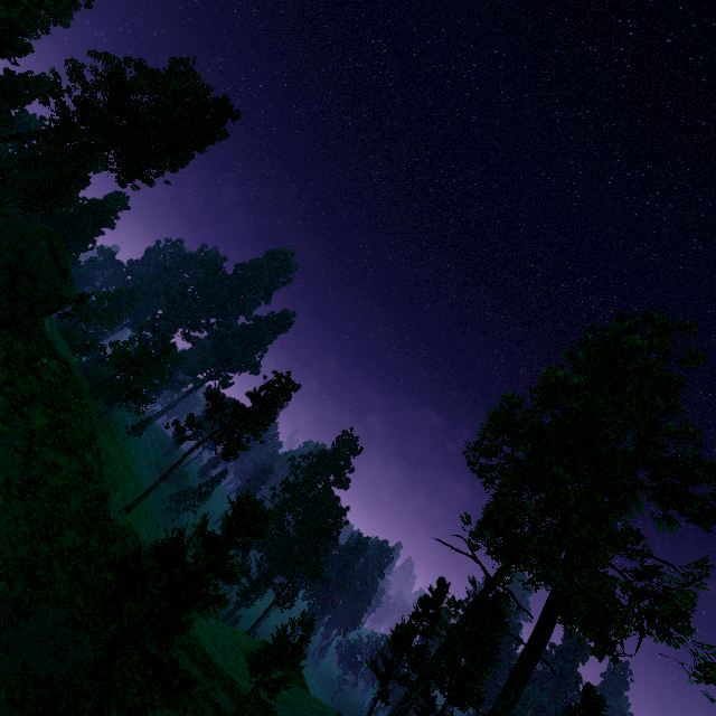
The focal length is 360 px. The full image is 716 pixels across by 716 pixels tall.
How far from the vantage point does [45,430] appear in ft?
46.6

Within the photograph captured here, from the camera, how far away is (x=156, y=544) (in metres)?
12.8

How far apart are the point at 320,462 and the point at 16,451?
2618 inches

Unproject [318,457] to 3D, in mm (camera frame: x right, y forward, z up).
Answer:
(-8417, 75875, -20984)

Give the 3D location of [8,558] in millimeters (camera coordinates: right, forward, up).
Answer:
(-11490, 11766, -6600)

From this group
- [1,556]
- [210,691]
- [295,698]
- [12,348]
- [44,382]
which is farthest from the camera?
[295,698]

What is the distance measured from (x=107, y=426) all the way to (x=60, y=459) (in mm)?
44320

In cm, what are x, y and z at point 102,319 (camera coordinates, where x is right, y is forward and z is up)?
(-5583, 7819, 843)

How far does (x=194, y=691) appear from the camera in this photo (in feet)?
58.5

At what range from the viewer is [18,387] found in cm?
1347

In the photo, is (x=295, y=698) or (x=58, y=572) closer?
(x=58, y=572)

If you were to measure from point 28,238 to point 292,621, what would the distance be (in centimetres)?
2353

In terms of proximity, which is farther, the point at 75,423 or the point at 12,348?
the point at 75,423

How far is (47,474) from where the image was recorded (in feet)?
46.3

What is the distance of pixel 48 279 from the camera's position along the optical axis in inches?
511

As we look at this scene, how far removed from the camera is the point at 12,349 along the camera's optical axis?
13.7 meters

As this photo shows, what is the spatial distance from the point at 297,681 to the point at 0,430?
158ft

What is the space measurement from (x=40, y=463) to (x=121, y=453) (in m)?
43.8

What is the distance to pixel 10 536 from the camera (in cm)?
1198

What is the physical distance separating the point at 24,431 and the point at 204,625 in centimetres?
3115

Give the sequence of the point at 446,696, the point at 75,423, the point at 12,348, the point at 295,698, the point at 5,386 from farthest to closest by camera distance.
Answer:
1. the point at 295,698
2. the point at 446,696
3. the point at 75,423
4. the point at 12,348
5. the point at 5,386

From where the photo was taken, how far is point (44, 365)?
15.2m

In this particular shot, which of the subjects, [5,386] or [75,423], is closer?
[5,386]
